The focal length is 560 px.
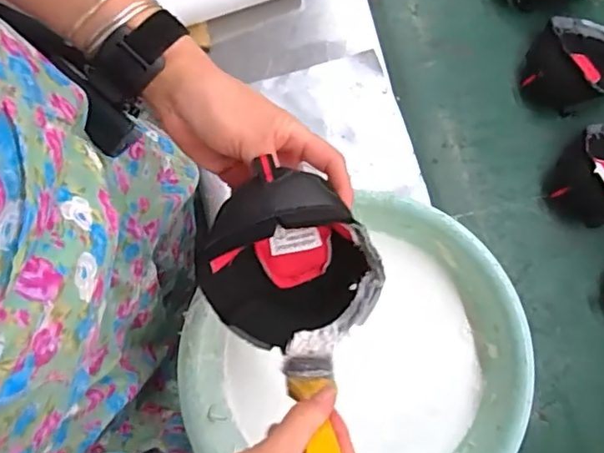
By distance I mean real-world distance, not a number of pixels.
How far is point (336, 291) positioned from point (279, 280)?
0.159 feet

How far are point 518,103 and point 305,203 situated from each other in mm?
427

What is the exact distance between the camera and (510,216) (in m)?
0.64

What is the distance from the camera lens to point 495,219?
2.102 ft

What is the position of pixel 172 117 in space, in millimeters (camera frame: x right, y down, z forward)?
(-87, -74, 386)

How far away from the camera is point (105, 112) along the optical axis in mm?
386

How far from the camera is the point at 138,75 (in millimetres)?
370

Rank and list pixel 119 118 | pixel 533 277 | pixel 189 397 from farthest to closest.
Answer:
pixel 533 277
pixel 189 397
pixel 119 118

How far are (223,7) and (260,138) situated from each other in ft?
1.16

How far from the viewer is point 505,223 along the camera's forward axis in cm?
64.0

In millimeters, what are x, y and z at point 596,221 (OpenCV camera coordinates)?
(341, -6, 627)

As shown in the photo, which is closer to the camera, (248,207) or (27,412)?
(27,412)

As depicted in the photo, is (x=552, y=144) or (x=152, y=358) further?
(x=552, y=144)

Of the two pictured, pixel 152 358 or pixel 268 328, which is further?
pixel 152 358

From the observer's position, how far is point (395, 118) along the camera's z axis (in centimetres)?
64.8

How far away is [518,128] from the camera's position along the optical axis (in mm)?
660

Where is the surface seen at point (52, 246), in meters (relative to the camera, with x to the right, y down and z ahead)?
(-0.122, 0.010, 0.288)

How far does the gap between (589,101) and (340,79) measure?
12.01 inches

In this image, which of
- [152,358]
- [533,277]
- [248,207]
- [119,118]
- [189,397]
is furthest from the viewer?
[533,277]

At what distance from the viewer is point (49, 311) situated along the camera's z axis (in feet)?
0.88

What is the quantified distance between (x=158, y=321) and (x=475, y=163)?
399 mm

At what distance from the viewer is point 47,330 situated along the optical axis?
0.898 feet

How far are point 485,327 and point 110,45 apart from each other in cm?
40.8
